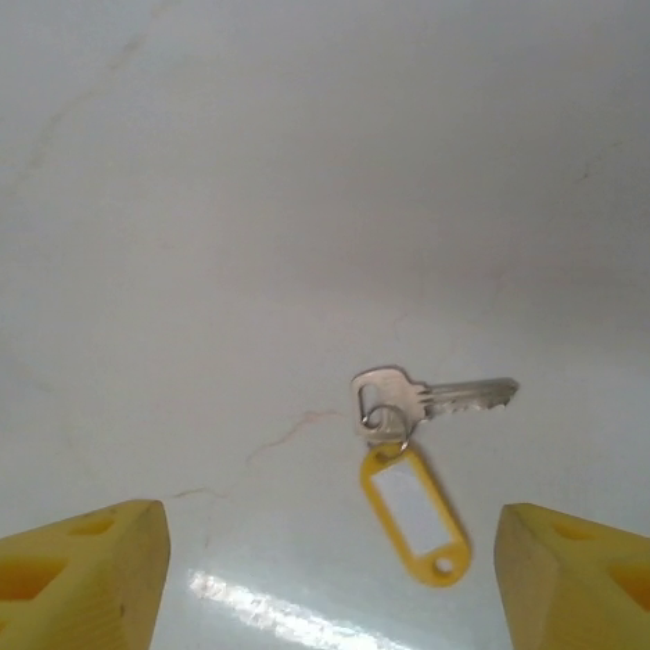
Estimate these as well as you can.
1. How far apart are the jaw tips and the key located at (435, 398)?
9.1 centimeters
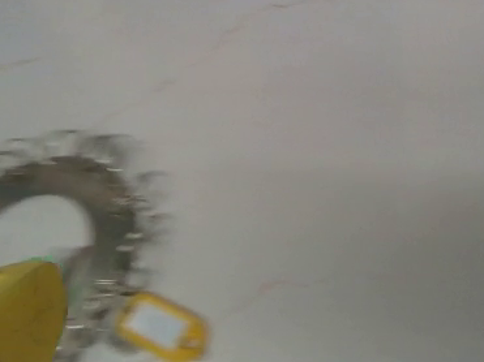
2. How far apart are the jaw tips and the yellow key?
18.2 centimeters
